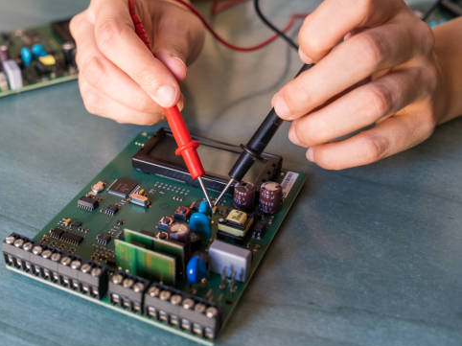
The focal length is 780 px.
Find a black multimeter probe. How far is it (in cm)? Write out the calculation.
Pixel: (255, 146)
Opposite edges: (216, 204), (310, 64)
Size in the image = √((310 - 216)² + (204 - 64)²) = 169 px
Real size ≈ 8.7 cm
Distance from the camera = focal length × real size / size in the image = 780 × 8.7 / 169 = 40.2 cm
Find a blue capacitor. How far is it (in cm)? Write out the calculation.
Pixel: (201, 219)
Opposite edges: (200, 232), (203, 200)
Size in the image = √((203 - 200)² + (232 - 200)²) = 32 px
Real size ≈ 1.5 cm
Distance from the camera = focal length × real size / size in the image = 780 × 1.5 / 32 = 36.6 cm
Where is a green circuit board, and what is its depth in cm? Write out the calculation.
Pixel: (148, 224)
Opposite edges: (12, 236), (274, 236)
Size in the image = 274 - 12 = 262 px
Real size ≈ 13.1 cm
Distance from the camera = focal length × real size / size in the image = 780 × 13.1 / 262 = 39.0 cm
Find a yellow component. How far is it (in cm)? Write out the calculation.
Pixel: (236, 223)
Opposite edges: (218, 228), (253, 219)
Size in the image = √((253 - 218)² + (228 - 219)²) = 36 px
Real size ≈ 1.7 cm
Distance from the camera = focal length × real size / size in the image = 780 × 1.7 / 36 = 36.8 cm
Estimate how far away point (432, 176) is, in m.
0.428
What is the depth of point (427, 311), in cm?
34.9
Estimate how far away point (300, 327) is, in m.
0.342
